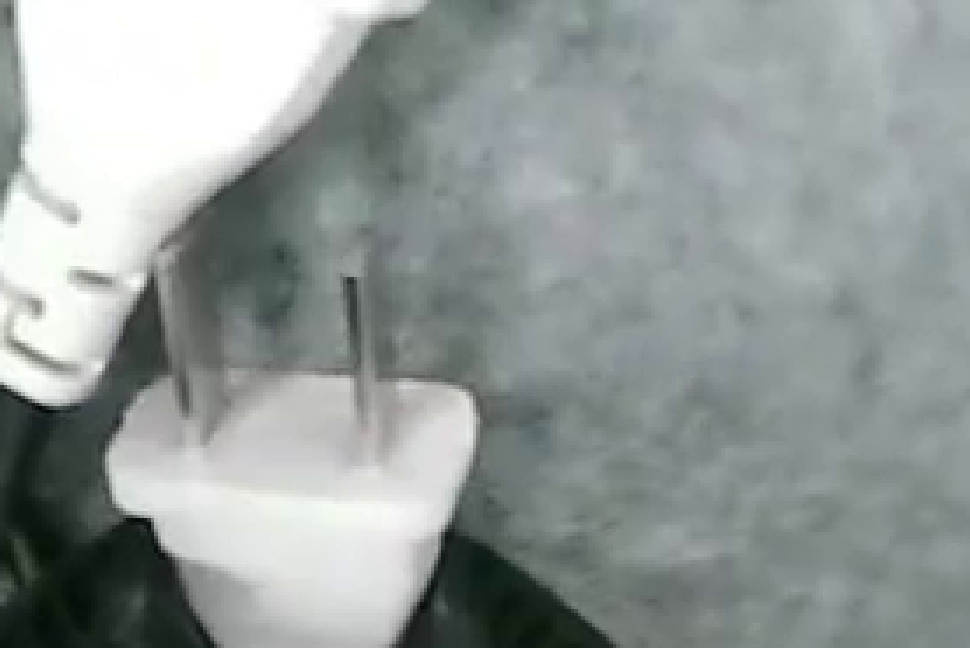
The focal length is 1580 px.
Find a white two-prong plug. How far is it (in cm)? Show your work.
Location: (295, 492)
Endpoints: (117, 503), (425, 584)
Span in pixels = sqrt((425 - 117)^2 + (584 - 503)^2) = 318 px
Real span ≈ 2.4 cm
Depth = focal length * real span / span in pixels = 1580 * 2.4 / 318 = 11.9 cm
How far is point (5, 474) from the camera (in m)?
0.131
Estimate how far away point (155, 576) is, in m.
0.121
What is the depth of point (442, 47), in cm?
12.2
